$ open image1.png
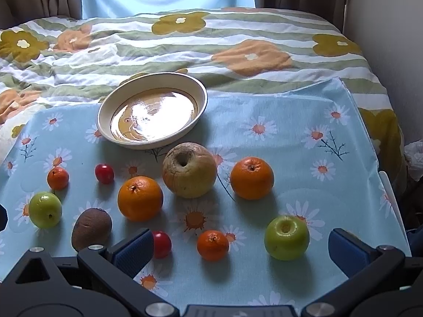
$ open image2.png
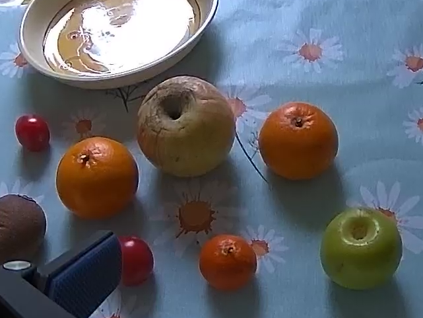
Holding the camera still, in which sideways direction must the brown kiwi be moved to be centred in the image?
right
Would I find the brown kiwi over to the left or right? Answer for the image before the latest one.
left
